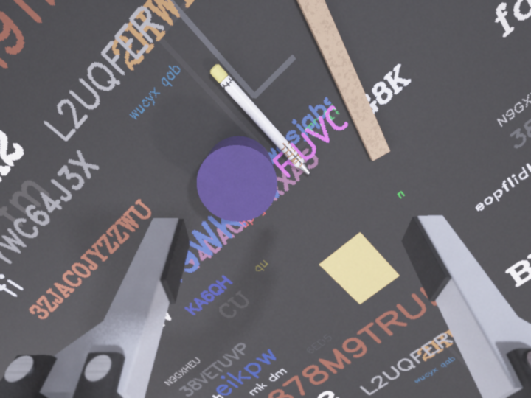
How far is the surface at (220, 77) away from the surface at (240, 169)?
About 5.8 centimeters
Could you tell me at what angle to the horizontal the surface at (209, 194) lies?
About 0 degrees
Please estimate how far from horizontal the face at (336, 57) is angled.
About 0 degrees
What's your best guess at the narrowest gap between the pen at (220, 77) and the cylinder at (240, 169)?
About 0.7 centimeters
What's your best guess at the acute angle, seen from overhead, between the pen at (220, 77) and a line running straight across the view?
About 47 degrees
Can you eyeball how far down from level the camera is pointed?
About 69 degrees
